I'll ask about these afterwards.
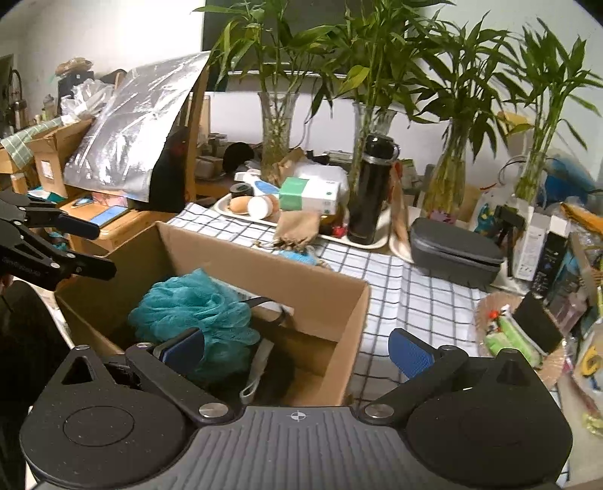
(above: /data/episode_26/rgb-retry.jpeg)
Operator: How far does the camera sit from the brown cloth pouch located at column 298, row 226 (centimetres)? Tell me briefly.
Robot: I'd say 60cm.
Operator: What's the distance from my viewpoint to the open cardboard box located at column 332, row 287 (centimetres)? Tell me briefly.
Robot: The depth is 26cm.
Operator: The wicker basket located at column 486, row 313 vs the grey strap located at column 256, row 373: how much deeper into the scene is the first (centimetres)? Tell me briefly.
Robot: Estimated 15cm.
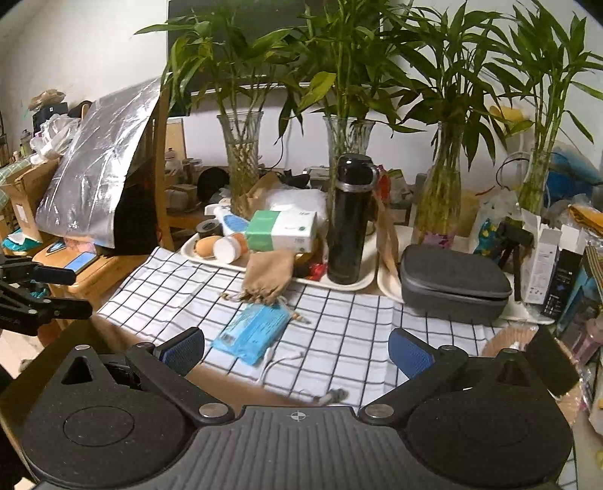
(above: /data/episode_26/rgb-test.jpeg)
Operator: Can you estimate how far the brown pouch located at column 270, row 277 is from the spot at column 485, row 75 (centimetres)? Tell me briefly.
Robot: roughly 108cm
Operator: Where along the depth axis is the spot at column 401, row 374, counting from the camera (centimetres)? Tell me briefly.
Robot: Around 37cm.
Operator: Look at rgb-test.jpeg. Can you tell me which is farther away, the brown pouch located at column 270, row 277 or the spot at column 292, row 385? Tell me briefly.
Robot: The brown pouch located at column 270, row 277 lies farther out.
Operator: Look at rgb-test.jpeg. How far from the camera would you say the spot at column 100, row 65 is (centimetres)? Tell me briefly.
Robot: Roughly 103cm.
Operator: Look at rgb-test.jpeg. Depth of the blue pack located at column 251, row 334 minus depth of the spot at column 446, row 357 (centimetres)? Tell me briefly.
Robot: By about 35cm.
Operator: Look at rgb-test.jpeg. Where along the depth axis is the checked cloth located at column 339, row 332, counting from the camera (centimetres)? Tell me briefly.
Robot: Roughly 44cm from the viewpoint.
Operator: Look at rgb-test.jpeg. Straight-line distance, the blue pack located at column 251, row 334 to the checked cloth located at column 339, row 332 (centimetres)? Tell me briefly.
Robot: It's about 14cm.
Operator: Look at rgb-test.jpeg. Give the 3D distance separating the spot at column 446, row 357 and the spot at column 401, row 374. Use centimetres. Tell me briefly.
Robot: The distance is about 33cm.
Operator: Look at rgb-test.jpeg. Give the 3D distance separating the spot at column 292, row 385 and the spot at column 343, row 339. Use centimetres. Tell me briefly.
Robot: Approximately 11cm.
